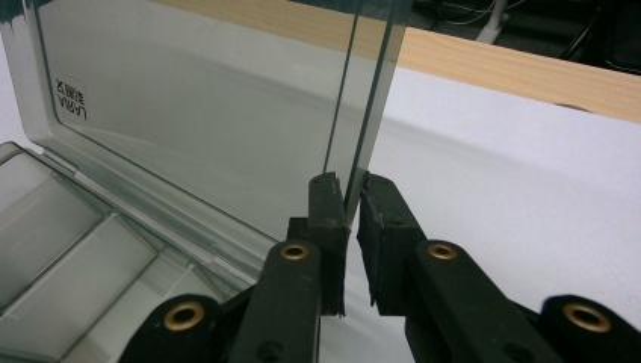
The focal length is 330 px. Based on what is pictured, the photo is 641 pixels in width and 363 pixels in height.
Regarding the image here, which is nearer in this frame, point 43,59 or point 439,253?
point 439,253

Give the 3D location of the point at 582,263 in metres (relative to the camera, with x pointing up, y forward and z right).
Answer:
(-0.040, 0.156, 0.126)

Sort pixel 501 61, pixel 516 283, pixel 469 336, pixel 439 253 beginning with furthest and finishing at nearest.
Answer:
pixel 501 61 → pixel 516 283 → pixel 439 253 → pixel 469 336

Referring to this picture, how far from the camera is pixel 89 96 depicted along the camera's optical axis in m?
0.165

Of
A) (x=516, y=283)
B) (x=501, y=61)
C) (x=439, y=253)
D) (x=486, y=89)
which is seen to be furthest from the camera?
(x=501, y=61)

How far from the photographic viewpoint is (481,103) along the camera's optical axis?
22.7 centimetres

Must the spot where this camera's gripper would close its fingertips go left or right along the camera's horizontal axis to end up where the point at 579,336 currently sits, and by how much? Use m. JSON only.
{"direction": "right", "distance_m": 0.033}

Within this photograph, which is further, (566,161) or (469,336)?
(566,161)

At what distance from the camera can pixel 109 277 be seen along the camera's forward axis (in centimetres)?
15.4

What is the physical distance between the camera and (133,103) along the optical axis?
0.152m

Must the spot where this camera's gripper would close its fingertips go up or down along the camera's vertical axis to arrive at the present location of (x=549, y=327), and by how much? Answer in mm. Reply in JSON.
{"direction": "down", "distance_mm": 19}

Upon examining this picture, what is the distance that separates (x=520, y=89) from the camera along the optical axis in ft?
0.875

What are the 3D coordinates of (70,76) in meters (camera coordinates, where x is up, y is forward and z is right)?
(0.053, 0.166, -0.127)

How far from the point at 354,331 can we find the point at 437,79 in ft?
0.625

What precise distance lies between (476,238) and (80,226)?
0.216m

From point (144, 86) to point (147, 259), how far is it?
0.087 meters

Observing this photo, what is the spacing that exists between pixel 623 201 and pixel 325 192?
7.11 inches

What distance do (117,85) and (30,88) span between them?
2.59 inches

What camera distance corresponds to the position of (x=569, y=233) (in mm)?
165

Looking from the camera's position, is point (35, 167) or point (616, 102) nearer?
point (35, 167)

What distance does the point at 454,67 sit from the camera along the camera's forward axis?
0.291 meters

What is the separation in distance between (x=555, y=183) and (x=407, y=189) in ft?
0.270

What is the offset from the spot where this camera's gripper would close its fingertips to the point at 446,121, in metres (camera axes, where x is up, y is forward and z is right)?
(0.046, 0.107, 0.076)

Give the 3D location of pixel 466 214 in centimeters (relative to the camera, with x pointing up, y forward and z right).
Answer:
(-1.8, 17.7, 7.9)

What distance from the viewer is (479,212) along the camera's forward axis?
0.177 m

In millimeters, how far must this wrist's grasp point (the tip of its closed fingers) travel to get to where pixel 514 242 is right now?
107

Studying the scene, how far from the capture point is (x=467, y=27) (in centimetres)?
141.7
